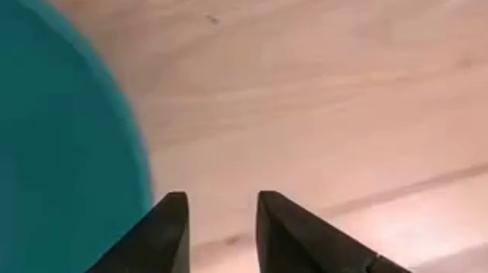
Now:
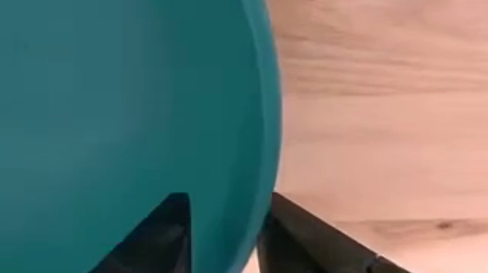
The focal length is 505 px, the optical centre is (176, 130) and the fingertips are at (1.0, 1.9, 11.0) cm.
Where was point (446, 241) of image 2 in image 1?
[233, 255]
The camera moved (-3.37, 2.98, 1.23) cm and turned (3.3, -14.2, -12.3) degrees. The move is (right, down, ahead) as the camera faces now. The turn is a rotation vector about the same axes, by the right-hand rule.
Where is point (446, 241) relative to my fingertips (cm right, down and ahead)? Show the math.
Same point in image 1: (233, 255)
Lens distortion: small
Without the rotation = (233, 255) rotated by (-3.3, 14.2, 12.3) degrees = (333, 318)
Parallax in x = 333 - 446 = -113 px
Pixels from centre = 333 - 176 = 157 px
Depth = (focal length × move right - pixels from centre × move ahead) / parallax = (505 × (-3.37) - 157 × 1.23) / (-113) = (-1701.85 - 193.11) / (-113) = -1894.96 / (-113) = 16.8 cm
Right of the camera = (x - centre x) × depth / focal length = (446 - 176) × 16.8 / 505 = 9.0 cm
Down from the camera = (y - centre y) × depth / focal length = (241 - 130) × 16.8 / 505 = 3.7 cm
From the fingertips = (right, down, depth) - fingertips = (9.0, 3.7, 16.8) - (1.0, 1.9, 11.0) = (8.0, 1.8, 5.8) cm
Would closing now pinch that exact spot? no
